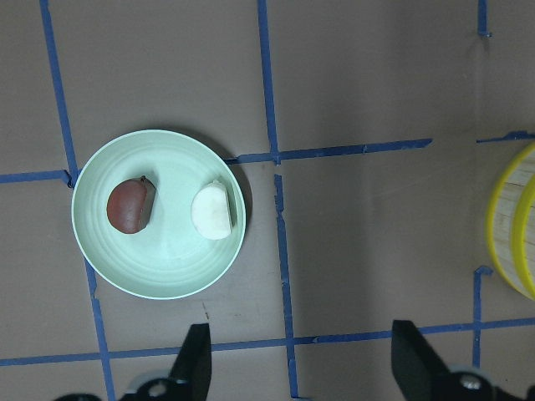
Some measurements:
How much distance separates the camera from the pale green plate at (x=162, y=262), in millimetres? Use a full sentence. The pale green plate at (x=162, y=262) is at a depth of 475 mm.
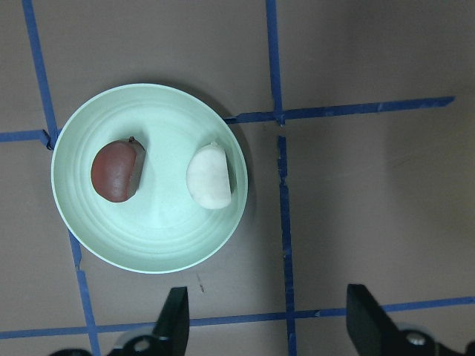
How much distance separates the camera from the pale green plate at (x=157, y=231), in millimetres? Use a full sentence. The pale green plate at (x=157, y=231) is at a depth of 385 mm.
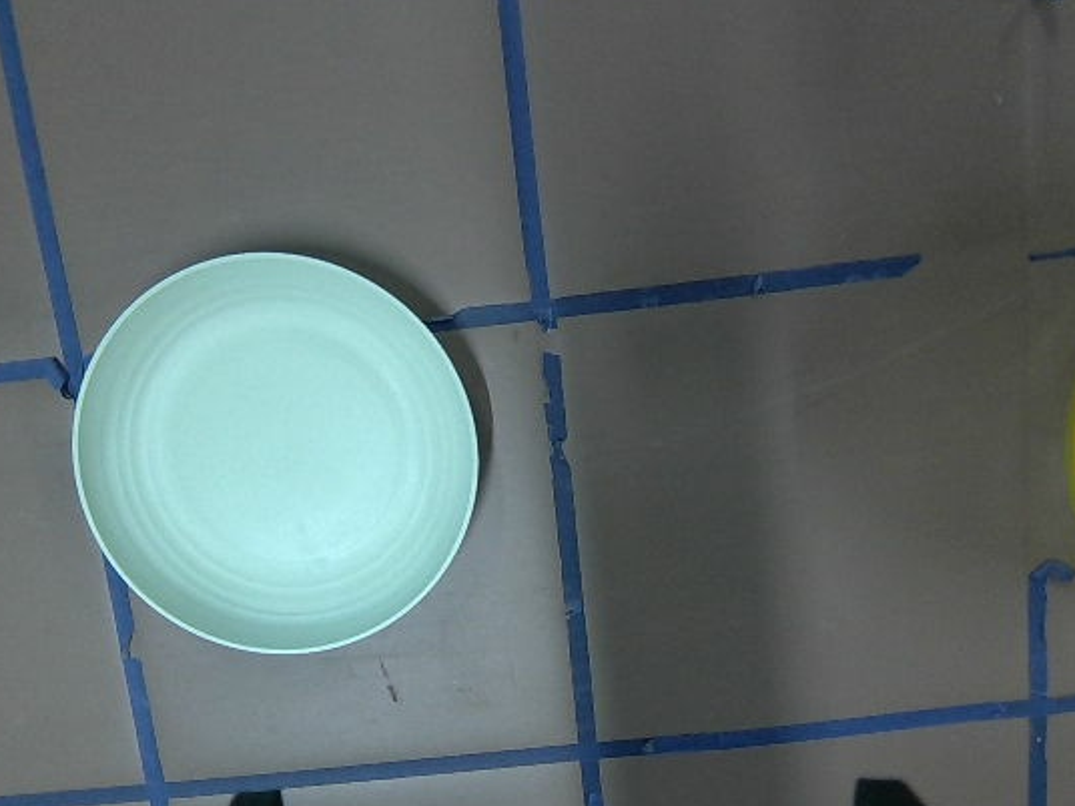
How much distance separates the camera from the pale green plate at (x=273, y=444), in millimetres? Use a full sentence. The pale green plate at (x=273, y=444) is at a depth of 476 mm.
